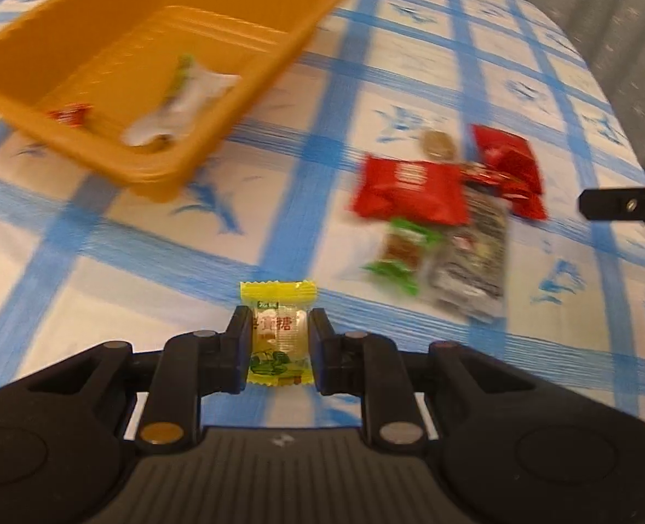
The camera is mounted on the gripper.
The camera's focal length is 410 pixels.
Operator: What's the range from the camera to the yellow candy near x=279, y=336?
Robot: 6 in
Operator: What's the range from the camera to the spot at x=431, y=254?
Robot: 8 in
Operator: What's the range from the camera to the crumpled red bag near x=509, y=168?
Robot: 10 in
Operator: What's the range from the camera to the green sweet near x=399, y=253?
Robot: 8 in
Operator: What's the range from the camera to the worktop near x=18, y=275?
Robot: 7 in
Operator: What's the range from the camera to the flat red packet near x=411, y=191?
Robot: 9 in
